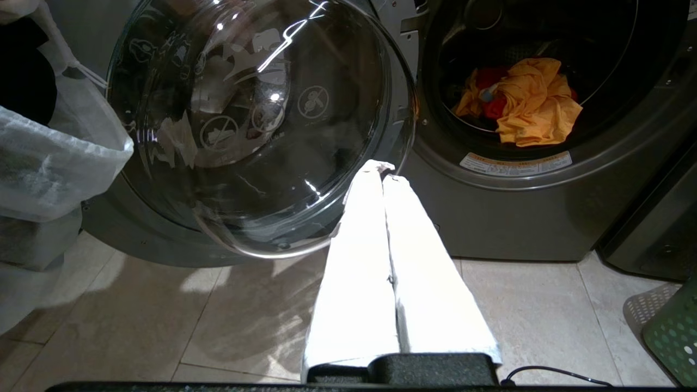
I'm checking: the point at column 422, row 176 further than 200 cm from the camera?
nope
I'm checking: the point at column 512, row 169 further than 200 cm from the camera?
nope
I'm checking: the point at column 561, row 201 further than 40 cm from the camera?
yep
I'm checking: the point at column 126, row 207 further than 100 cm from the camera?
nope
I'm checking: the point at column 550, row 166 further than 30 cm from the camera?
yep
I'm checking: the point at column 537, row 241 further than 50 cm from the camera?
yep
